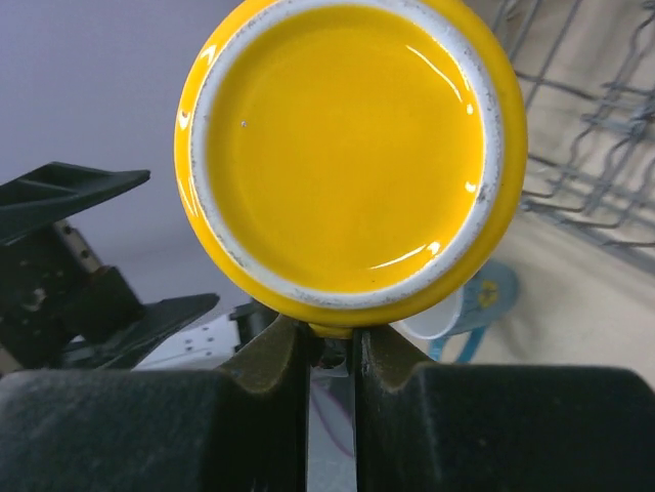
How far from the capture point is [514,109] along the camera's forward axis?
0.087 m

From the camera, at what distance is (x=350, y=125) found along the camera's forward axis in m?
0.094

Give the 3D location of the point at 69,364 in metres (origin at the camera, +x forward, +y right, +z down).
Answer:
(0.266, -0.177, 0.075)

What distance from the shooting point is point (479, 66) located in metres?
0.086

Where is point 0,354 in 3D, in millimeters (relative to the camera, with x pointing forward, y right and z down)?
(233, -196, 60)

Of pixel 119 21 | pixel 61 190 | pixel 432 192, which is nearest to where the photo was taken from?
pixel 432 192

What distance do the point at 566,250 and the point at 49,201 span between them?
38.2cm

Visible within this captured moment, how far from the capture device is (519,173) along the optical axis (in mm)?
89

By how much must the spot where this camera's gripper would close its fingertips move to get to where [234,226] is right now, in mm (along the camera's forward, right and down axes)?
(-53, -23, -22)

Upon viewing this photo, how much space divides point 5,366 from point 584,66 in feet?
1.561

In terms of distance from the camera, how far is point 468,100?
0.089 m

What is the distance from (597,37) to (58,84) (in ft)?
2.138

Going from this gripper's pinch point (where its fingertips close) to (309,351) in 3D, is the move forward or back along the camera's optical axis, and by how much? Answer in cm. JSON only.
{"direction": "back", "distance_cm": 4.1}

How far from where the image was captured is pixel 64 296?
0.269 m

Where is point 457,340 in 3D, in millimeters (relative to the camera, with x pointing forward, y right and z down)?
(439, 135, 98)

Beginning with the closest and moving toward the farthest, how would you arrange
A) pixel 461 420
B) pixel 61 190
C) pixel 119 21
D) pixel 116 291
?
1. pixel 461 420
2. pixel 61 190
3. pixel 116 291
4. pixel 119 21

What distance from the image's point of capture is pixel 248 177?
97 mm

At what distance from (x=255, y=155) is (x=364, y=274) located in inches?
1.51

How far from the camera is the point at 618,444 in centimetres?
3.1

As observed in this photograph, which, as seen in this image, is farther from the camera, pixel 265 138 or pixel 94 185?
pixel 94 185

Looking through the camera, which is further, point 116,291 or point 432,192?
point 116,291

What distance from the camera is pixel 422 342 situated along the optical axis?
1.551ft

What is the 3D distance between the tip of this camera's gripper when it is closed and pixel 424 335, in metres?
0.215

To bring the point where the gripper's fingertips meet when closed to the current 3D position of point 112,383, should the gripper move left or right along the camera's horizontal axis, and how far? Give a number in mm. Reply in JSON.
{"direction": "left", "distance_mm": 18}

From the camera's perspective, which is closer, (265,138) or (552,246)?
(265,138)

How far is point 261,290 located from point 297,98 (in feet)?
0.152

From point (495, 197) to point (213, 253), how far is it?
6.7 cm
